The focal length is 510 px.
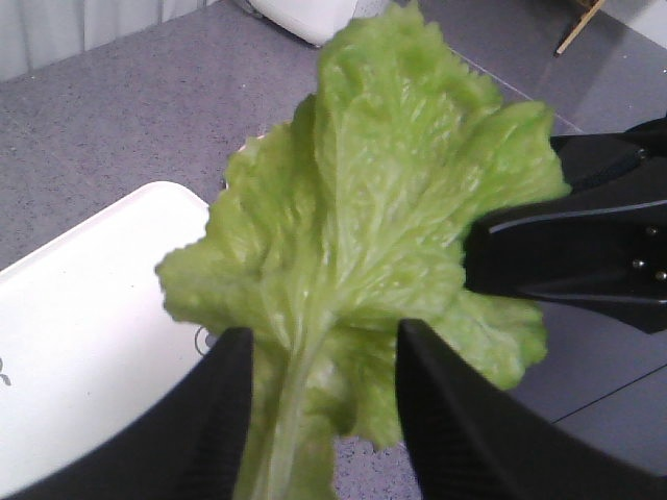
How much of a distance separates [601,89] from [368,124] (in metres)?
1.05

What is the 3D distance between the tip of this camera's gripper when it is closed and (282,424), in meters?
0.02

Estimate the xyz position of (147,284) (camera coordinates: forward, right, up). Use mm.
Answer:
(485, -162, -53)

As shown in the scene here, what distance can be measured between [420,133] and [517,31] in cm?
106.3

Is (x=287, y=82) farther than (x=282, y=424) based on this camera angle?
Yes

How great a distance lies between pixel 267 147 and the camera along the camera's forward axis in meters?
0.16

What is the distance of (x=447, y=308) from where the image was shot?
144 millimetres

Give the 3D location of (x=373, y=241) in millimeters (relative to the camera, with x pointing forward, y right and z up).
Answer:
(137, 14, -3)

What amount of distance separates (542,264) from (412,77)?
67mm

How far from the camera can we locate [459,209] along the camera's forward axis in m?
0.15

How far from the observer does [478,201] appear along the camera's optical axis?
14.9cm

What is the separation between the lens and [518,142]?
0.15 metres

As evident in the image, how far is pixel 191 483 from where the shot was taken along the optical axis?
2.60 inches

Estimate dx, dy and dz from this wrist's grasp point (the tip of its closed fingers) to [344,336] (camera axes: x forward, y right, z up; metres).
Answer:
(0.020, 0.006, 0.000)

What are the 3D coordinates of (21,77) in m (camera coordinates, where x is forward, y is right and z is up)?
(0.612, -0.352, 0.178)

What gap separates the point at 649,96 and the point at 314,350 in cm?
118.9

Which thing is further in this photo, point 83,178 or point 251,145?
point 83,178

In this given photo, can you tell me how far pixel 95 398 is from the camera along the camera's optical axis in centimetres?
41.4

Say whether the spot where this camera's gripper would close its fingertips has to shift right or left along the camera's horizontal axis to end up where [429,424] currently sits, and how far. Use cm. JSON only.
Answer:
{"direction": "right", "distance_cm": 1.9}

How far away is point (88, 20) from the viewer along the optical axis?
646mm

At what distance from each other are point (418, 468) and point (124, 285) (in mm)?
424

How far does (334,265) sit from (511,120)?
0.226 feet

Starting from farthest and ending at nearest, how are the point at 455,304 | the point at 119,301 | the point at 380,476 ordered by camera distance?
the point at 119,301, the point at 380,476, the point at 455,304

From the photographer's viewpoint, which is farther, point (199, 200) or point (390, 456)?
point (199, 200)

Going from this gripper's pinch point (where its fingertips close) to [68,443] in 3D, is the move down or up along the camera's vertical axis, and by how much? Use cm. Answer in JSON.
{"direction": "down", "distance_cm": 13.1}

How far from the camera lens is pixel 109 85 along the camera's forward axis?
0.65 metres

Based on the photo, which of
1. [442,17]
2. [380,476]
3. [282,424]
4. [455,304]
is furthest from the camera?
[442,17]
